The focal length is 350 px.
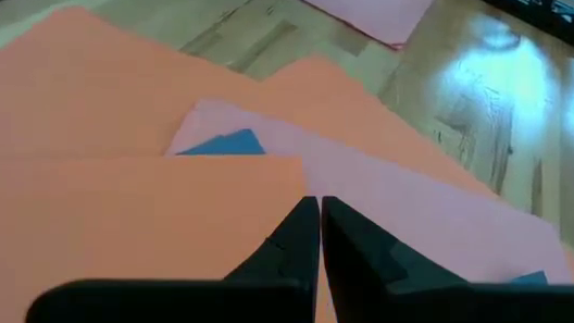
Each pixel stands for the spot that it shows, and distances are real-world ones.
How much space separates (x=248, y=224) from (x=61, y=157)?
4.99 inches

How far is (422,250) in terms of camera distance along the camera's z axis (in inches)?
9.72

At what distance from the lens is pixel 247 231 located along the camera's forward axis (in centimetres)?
22.2

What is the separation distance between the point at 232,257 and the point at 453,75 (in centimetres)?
31.7

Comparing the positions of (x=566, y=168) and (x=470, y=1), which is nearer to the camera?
(x=566, y=168)

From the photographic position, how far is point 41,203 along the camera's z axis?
199mm

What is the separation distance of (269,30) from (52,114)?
20.9cm

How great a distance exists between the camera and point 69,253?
18.8 cm

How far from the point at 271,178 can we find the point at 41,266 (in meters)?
0.142

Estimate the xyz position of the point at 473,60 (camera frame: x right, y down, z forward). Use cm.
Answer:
(22.0, -11.9, 41.5)

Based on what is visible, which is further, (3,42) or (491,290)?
(3,42)

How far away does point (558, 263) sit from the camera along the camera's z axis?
0.886 ft

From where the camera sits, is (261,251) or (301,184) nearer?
(261,251)

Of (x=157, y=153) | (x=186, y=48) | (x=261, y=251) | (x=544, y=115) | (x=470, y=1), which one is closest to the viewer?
(x=261, y=251)

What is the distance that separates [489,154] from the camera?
32.5 cm

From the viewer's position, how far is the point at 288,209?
9.39 inches

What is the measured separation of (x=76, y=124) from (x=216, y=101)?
0.330 ft

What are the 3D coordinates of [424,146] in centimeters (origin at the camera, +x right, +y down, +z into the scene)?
(12.0, -1.3, 30.9)

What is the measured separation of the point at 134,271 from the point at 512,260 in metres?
0.259

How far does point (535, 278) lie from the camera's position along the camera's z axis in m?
0.254

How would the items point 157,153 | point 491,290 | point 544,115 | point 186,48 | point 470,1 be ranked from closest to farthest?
point 491,290 < point 157,153 < point 186,48 < point 544,115 < point 470,1

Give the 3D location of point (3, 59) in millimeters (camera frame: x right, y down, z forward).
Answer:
(-210, -76, 252)

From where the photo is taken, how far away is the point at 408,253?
0.226ft
